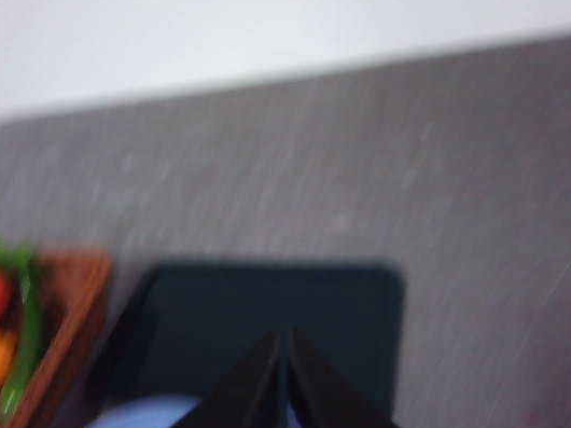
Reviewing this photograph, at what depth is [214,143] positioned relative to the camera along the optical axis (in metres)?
0.695

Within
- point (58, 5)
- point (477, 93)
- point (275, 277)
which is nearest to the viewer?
point (275, 277)

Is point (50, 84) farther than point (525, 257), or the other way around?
point (50, 84)

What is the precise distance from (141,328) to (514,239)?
35.3 centimetres

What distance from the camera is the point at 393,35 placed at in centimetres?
70.0

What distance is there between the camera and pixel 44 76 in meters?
0.907

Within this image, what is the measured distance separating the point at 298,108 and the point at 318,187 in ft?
0.620

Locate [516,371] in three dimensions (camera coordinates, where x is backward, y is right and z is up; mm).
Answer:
(-348, 165, -112)

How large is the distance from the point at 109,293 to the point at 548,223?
0.439 meters

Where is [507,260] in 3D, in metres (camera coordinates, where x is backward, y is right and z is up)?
(-0.417, 0.189, -0.040)

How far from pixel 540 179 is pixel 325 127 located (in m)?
0.269

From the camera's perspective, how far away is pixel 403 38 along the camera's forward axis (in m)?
0.701

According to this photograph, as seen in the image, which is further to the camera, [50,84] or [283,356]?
[50,84]

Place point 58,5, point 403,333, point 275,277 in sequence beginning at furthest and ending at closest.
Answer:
point 58,5 → point 275,277 → point 403,333

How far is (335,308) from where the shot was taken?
0.420 meters

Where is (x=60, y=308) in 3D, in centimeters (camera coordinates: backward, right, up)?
(-50.1, -23.2, -9.8)

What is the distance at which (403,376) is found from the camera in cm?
36.8

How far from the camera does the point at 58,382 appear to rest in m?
0.412

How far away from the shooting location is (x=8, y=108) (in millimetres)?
982

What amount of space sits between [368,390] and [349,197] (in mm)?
223

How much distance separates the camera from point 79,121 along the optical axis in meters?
0.890

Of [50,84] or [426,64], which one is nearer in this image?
[426,64]

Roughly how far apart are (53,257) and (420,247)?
0.356 metres
